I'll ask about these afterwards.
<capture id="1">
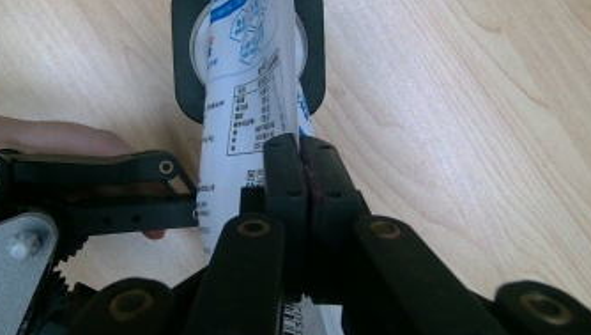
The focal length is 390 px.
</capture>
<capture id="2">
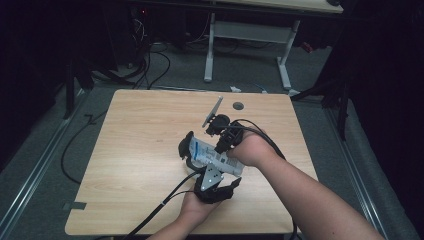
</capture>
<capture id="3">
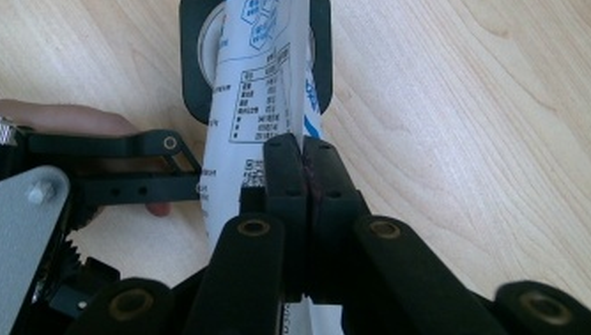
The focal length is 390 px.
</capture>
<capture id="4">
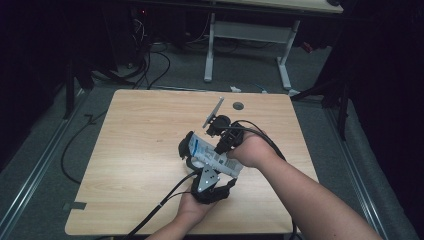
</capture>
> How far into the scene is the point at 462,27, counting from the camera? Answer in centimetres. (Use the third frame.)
approx. 27.7 centimetres
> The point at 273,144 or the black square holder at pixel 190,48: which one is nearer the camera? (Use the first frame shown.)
the point at 273,144
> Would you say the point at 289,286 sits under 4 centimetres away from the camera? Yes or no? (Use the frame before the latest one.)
no
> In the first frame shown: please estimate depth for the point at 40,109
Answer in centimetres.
approx. 25.0 centimetres
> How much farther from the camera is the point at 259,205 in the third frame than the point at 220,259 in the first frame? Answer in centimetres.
2.5 centimetres
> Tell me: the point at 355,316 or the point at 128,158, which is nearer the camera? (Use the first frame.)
the point at 355,316
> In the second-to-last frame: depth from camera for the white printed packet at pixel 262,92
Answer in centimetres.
approx. 13.0 centimetres
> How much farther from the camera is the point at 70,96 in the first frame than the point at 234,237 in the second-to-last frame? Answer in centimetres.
18.2 centimetres
